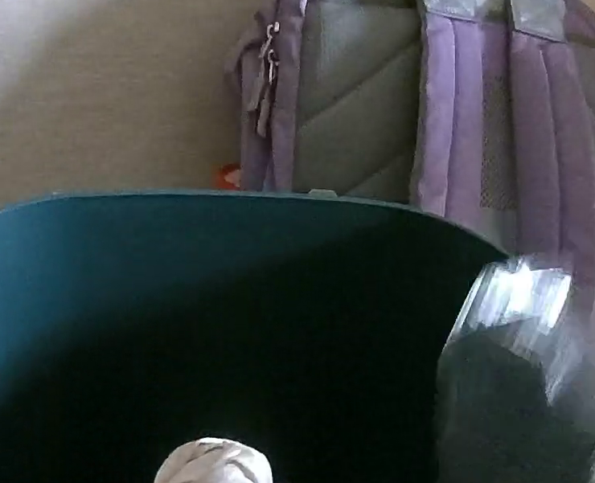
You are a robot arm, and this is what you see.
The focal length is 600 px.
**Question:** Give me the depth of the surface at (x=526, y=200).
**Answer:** 42.3 centimeters.

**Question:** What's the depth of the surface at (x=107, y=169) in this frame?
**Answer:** 49.7 centimeters.

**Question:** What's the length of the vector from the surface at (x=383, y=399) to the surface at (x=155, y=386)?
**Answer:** 10.8 centimeters.

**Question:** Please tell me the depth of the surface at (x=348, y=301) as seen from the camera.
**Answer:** 26.1 centimeters.

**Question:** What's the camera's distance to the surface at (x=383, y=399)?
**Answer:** 27.6 centimeters.

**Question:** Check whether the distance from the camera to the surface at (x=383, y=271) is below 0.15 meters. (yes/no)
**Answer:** No.

